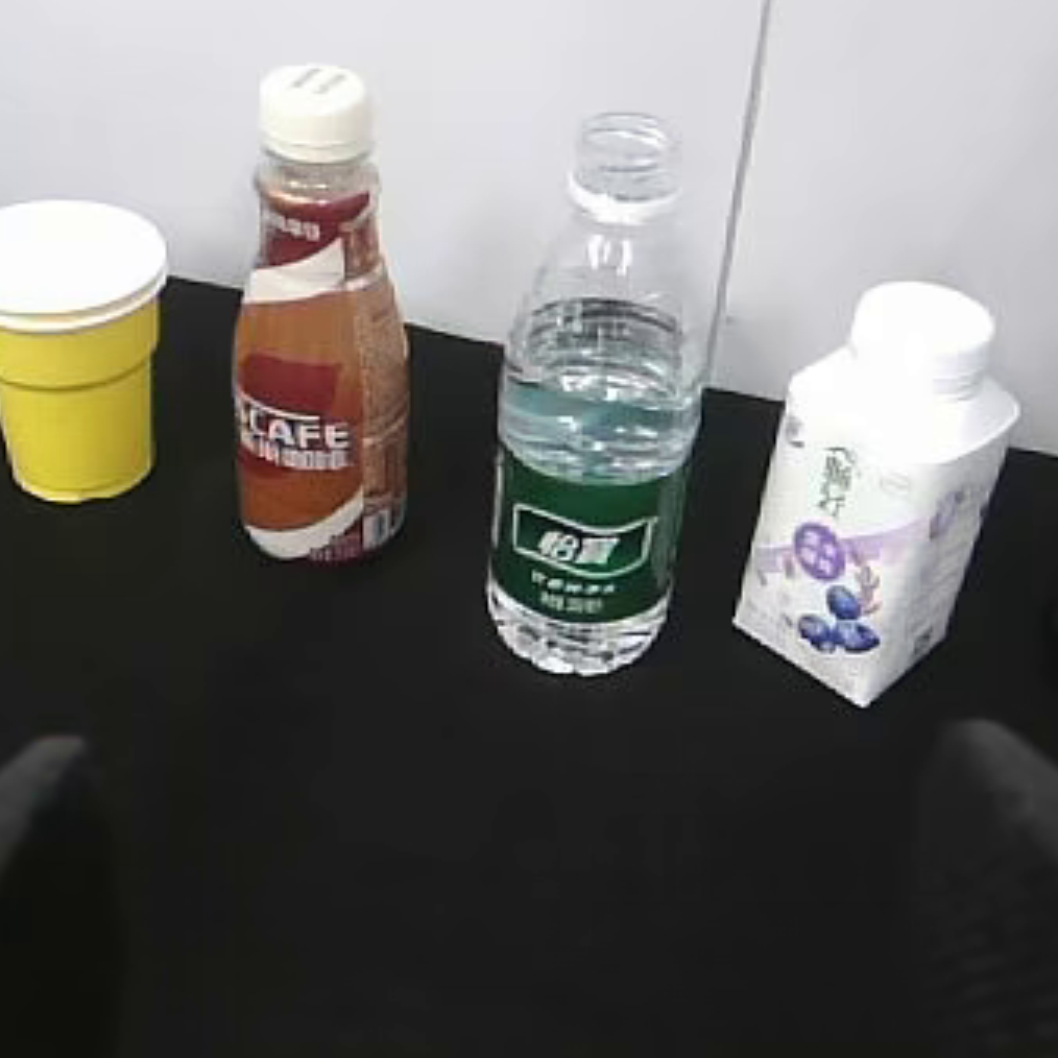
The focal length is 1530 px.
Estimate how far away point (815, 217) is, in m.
0.576
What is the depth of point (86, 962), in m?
0.105
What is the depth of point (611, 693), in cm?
46.5
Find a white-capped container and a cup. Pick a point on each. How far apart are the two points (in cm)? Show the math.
White-capped container: at (890, 442), depth ≈ 42.7 cm
Cup: at (54, 280), depth ≈ 49.0 cm
Gap across the image ≈ 25.8 cm
Depth gap = 49.0 - 42.7 = 6.3 cm
Total distance = √(gap across the image² + depth gap²) = √(25.8² + 6.3²) = 26.6 cm
